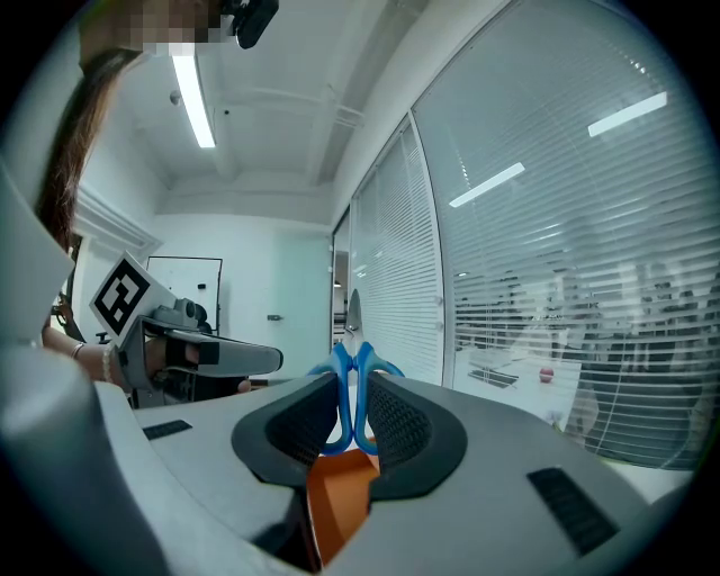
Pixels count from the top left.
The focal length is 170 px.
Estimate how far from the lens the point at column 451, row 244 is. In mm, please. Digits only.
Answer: 595
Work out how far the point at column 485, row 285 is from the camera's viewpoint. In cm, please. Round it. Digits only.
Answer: 46
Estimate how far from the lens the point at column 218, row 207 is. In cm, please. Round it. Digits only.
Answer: 206
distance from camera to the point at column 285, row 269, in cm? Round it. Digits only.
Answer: 229
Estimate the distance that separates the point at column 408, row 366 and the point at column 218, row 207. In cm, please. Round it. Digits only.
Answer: 318
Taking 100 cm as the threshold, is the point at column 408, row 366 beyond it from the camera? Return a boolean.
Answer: false
